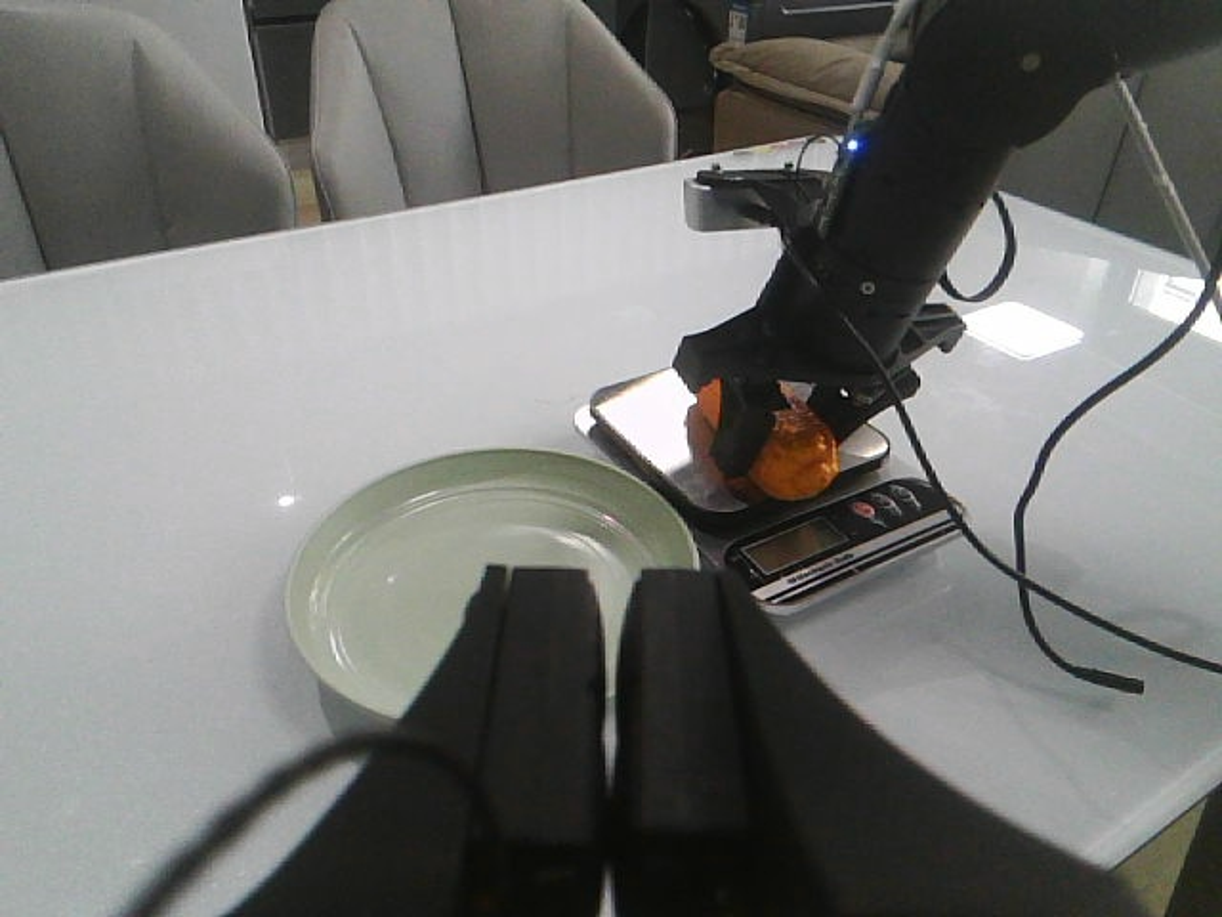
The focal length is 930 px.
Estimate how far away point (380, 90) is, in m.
1.165
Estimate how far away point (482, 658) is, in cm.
9.1
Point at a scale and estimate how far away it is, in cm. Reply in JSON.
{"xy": [804, 549], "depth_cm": 47.4}
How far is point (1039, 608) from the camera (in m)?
0.479
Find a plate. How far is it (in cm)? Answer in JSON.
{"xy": [384, 577], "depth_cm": 47.5}
